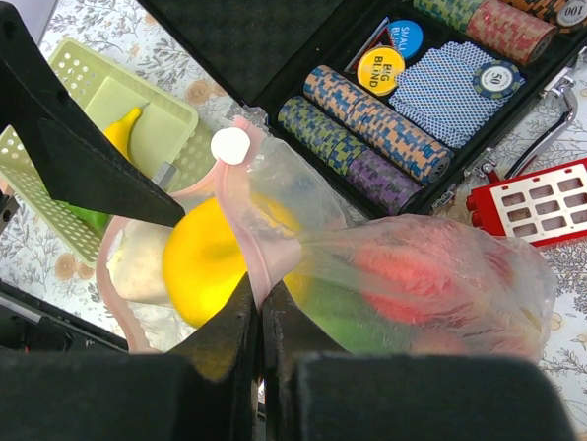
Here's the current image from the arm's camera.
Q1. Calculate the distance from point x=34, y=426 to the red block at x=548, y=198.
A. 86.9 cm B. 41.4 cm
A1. B.

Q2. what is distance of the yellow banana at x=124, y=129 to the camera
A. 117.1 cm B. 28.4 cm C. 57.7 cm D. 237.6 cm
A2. C.

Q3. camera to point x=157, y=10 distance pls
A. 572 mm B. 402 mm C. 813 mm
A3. B.

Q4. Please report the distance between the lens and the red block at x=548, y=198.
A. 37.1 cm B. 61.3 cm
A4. A.

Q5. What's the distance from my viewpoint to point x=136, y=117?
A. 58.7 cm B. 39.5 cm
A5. A.

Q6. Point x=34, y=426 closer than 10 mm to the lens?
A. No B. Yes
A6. A.

